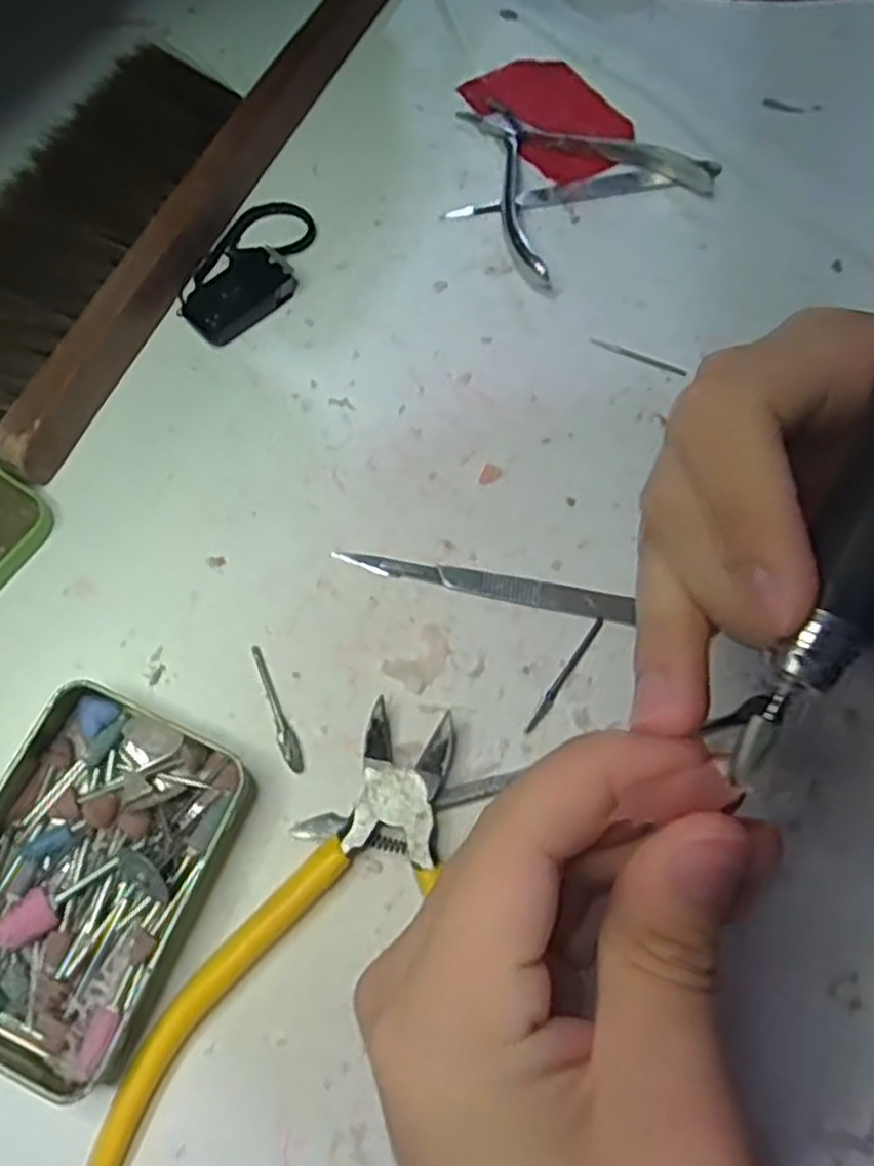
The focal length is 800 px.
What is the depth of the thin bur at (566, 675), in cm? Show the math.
Endpoints: (600, 619), (526, 735)
Physical span: about 4.7 cm
Span in pixels = sqrt((600 - 526)^2 + (735 - 619)^2) = 138 px
Distance from the camera = focal length * physical span / span in pixels = 800 * 4.7 / 138 = 27.2 cm
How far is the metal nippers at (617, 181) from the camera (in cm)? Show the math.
Endpoints: (456, 116), (718, 175)
Physical span: about 12.5 cm
Span in pixels = sqrt((718 - 456)^2 + (175 - 116)^2) = 269 px
Distance from the camera = focal length * physical span / span in pixels = 800 * 12.5 / 269 = 37.2 cm
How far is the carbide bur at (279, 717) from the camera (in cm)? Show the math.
Endpoints: (251, 648), (302, 773)
Physical span: about 4.5 cm
Span in pixels = sqrt((302 - 251)^2 + (773 - 648)^2) = 135 px
Distance from the camera = focal length * physical span / span in pixels = 800 * 4.5 / 135 = 26.7 cm
